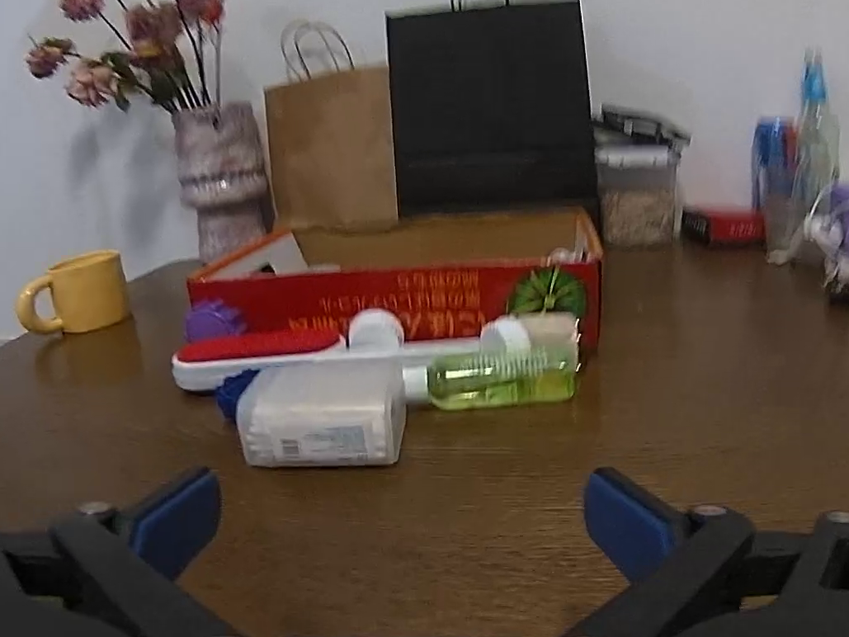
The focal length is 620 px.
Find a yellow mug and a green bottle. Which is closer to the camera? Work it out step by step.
Yellow mug: pixel (90, 297), depth ~ 63.1 cm
Green bottle: pixel (544, 375), depth ~ 36.7 cm
Compare the depths: 36.7 < 63.1
Closer: green bottle
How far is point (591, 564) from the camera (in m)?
0.234
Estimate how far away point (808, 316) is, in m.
0.460
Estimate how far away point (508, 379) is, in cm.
36.7
